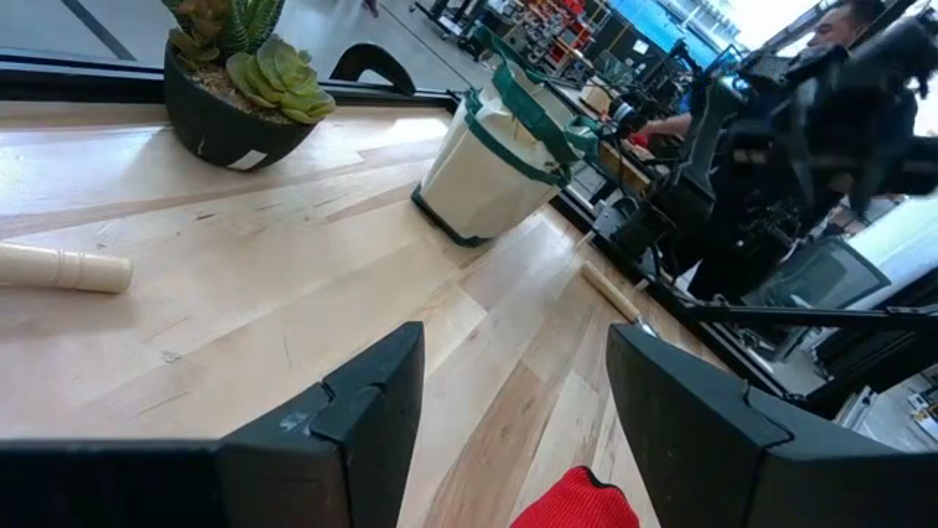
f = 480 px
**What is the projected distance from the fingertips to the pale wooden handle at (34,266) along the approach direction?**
roughly 9.0 cm

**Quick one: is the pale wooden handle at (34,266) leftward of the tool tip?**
yes

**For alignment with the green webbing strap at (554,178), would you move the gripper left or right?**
right

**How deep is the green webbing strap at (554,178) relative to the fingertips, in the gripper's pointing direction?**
roughly 34.5 cm

